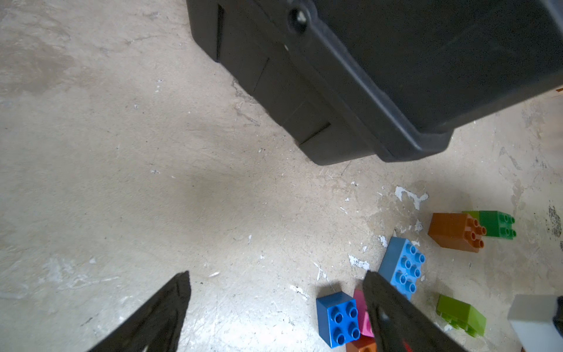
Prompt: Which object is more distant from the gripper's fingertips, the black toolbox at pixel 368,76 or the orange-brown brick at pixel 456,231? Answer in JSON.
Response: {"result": "orange-brown brick"}

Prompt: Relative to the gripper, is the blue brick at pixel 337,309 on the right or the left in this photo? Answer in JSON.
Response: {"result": "right"}

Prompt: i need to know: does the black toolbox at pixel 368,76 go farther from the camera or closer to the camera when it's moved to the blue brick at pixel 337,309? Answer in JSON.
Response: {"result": "farther"}

